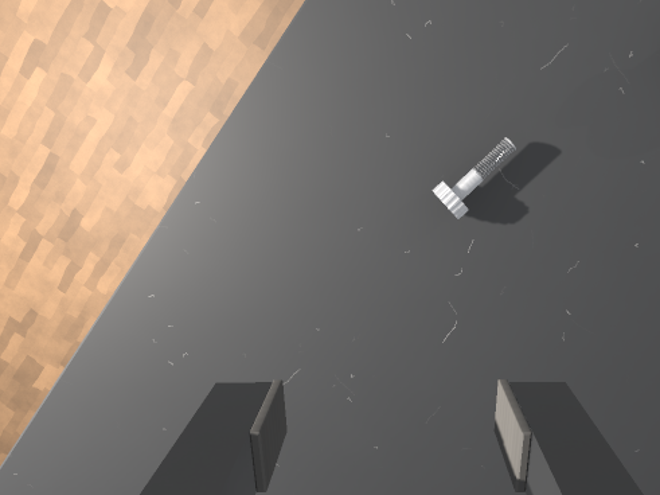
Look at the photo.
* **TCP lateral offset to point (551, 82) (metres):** 0.115 right
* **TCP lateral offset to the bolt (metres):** 0.059 right
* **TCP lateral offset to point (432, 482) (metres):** 0.040 right
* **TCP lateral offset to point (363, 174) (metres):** 0.020 left
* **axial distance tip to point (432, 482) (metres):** 0.274
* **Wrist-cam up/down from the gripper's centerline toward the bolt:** up
